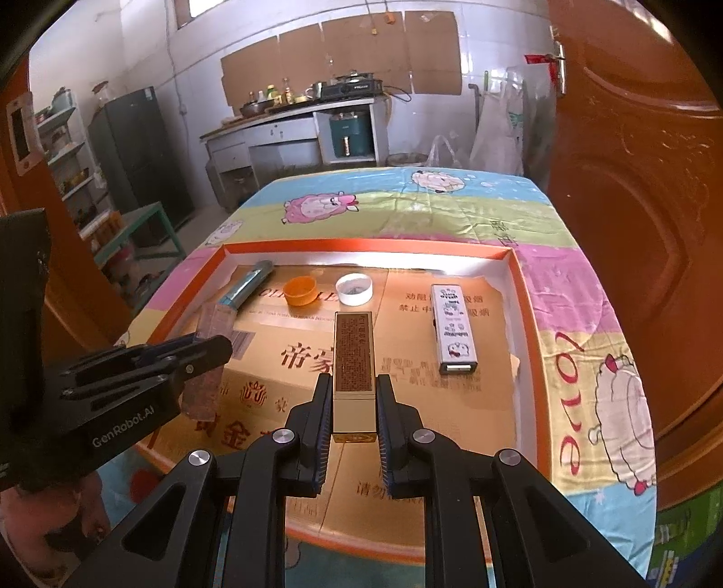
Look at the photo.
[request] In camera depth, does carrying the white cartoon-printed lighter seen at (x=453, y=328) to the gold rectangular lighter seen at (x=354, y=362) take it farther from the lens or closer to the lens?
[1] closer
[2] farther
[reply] [1] closer
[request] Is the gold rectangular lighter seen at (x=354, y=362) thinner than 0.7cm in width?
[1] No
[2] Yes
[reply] [1] No
